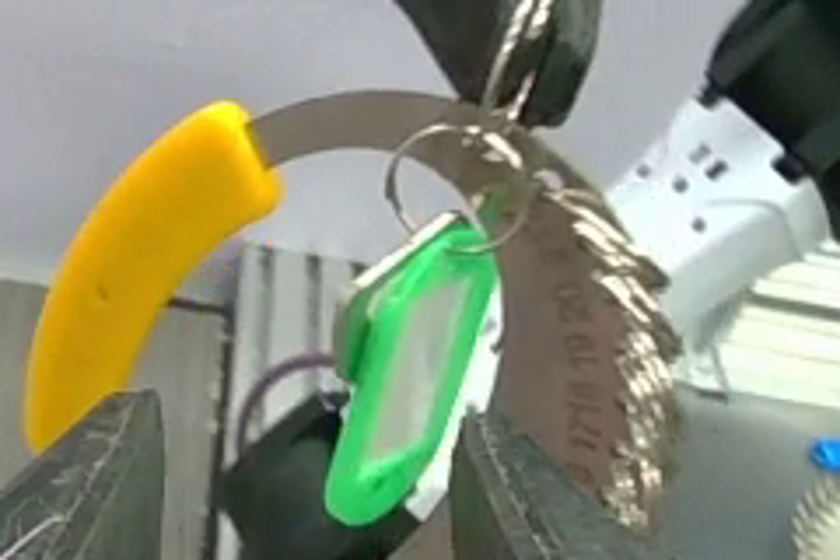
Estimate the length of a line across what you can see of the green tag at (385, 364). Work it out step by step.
Real span ~ 1.6 cm
Opposite edges: (340, 351), (465, 387)
Span in pixels = sqrt((465 - 340)**2 + (387 - 351)**2) = 130 px
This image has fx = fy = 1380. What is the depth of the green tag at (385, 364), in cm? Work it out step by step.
Distance = focal length * real span / span in pixels = 1380 * 1.6 / 130 = 17.0 cm
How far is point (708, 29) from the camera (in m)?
0.776
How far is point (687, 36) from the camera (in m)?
0.778
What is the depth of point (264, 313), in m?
0.812
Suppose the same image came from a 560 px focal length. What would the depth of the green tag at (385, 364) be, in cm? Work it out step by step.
Distance = focal length * real span / span in pixels = 560 * 1.6 / 130 = 6.9 cm
